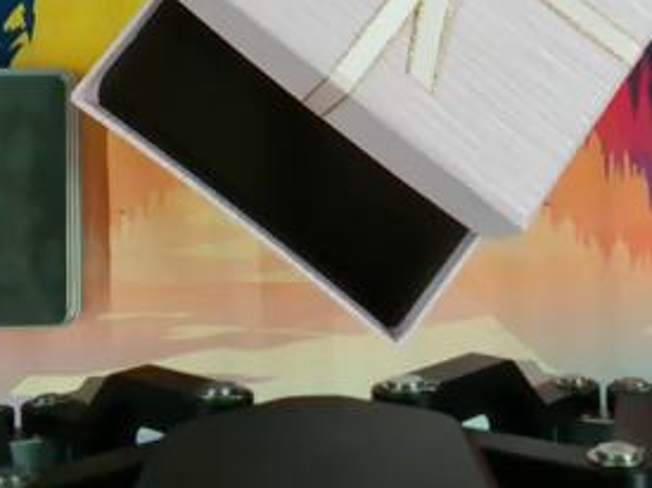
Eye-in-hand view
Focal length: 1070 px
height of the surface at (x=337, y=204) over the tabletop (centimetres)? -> 5.1 centimeters.
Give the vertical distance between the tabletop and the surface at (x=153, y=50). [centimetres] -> 5.4 centimeters.
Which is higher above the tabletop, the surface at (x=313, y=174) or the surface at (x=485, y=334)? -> The surface at (x=313, y=174).
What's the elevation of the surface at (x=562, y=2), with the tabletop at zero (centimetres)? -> 7.9 centimeters.
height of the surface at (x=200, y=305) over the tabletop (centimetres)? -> 0.0 centimeters.
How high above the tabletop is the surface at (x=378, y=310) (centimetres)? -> 5.1 centimeters.
